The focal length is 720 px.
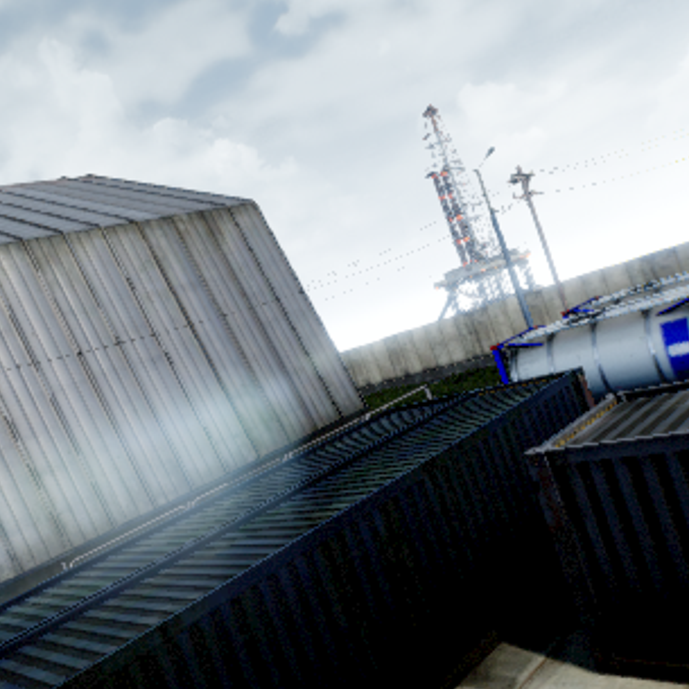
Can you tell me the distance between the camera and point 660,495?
27.2 ft

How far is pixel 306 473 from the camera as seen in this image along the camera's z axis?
13748mm

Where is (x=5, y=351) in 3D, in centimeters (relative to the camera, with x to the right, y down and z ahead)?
(-1013, 24, 2084)

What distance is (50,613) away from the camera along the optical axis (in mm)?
9723

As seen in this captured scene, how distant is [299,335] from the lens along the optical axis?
28104mm

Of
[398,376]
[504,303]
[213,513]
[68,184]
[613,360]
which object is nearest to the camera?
[213,513]

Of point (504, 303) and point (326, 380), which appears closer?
point (326, 380)

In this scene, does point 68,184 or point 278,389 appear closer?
point 278,389

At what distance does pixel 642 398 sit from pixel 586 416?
3.42ft

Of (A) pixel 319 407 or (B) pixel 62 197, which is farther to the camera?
(B) pixel 62 197

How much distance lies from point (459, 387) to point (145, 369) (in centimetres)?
2030

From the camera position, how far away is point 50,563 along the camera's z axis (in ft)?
61.5

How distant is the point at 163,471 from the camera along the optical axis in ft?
72.9

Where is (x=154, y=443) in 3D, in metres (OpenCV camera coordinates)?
(-6.09, 3.19, 22.44)

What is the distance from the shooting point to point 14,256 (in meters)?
22.4

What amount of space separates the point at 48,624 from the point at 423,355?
40.4 m

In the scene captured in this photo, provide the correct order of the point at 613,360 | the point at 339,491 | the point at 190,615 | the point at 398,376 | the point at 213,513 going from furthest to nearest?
the point at 398,376 → the point at 613,360 → the point at 213,513 → the point at 339,491 → the point at 190,615

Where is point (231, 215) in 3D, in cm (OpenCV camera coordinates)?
(-463, -508, 2890)

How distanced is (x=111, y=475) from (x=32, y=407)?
10.00 ft

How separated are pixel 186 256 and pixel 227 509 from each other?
50.8 ft

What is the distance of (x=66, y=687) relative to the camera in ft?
21.5

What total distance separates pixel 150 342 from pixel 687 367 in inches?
646

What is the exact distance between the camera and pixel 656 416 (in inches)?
370
